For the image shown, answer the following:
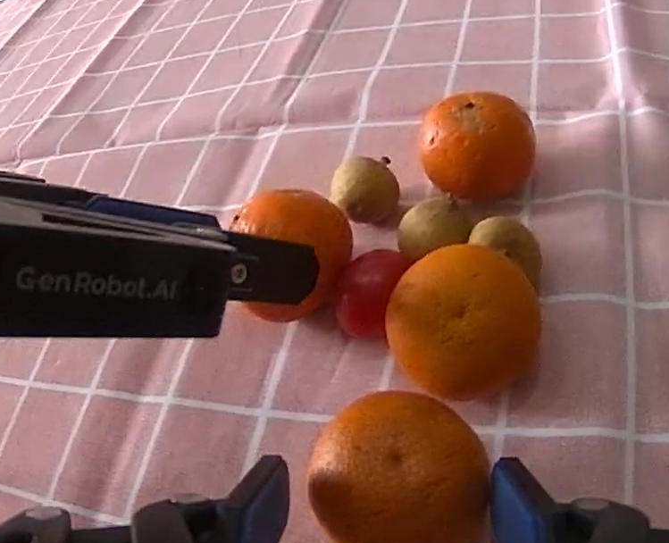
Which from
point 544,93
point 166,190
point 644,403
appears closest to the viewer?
point 644,403

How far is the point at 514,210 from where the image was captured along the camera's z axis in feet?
0.787

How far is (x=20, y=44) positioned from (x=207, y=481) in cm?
51.3

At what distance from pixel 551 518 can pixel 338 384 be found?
12.8 centimetres

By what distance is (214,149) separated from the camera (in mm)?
323

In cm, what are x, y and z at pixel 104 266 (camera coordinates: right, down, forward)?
(-4.2, -0.1, 11.6)

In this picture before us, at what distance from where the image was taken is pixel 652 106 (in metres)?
0.248

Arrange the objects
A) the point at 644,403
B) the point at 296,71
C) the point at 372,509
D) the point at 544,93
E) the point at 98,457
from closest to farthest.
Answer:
the point at 372,509, the point at 644,403, the point at 98,457, the point at 544,93, the point at 296,71

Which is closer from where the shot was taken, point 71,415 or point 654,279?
point 654,279

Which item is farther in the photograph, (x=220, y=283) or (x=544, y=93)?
(x=544, y=93)

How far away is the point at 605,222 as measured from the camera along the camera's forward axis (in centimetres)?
22.2

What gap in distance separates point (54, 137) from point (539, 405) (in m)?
0.334

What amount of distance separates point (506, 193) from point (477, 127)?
0.091ft

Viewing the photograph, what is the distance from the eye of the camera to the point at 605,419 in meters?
0.180

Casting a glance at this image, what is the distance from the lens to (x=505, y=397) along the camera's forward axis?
19.5 centimetres

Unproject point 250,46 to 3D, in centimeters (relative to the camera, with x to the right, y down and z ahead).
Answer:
(-5.2, -13.5, 38.6)

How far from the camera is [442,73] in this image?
0.308m

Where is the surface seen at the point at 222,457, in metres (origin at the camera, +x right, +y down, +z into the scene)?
(-0.037, 0.061, 0.212)

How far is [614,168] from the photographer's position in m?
0.237

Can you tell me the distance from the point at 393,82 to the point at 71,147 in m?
0.195

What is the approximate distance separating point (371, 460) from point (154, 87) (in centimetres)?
32.6

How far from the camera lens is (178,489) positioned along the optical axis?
0.209m
